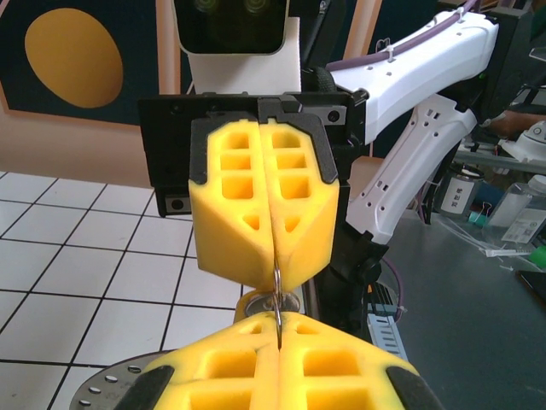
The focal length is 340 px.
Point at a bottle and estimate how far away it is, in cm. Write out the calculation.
Pixel: (516, 221)
Opposite edges: (504, 247), (537, 175)
Size in the image = sqrt((537 - 504)**2 + (247 - 175)**2) = 79 px
True size ~ 16.4 cm
Distance = focal length * true size / size in the image = 340 * 16.4 / 79 = 70.6 cm
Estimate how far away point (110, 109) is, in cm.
69.6
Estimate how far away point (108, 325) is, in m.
0.451
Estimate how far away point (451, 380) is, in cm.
45.9
